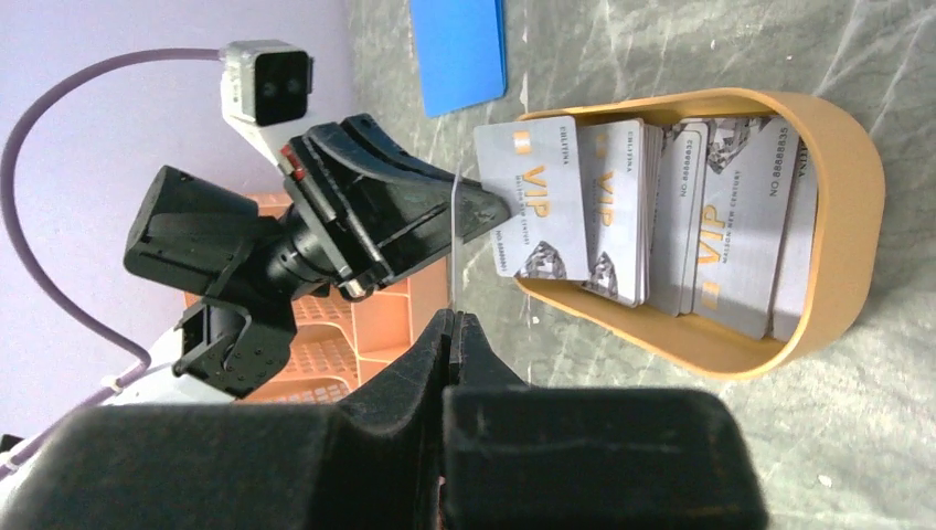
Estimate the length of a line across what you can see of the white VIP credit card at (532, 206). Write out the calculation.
Real span: about 8.2 cm
Edges: (523, 121), (540, 277)
Apparent span = sqrt((540 - 523)^2 + (277 - 121)^2) = 157 px
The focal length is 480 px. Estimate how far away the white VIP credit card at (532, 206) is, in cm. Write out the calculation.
Depth = focal length * real span / apparent span = 480 * 8.2 / 157 = 25.1 cm
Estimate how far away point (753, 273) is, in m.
0.189
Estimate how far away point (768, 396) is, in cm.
20.1
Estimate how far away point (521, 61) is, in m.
0.331
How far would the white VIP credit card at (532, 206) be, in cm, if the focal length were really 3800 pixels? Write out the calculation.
Depth = focal length * real span / apparent span = 3800 * 8.2 / 157 = 198.5 cm
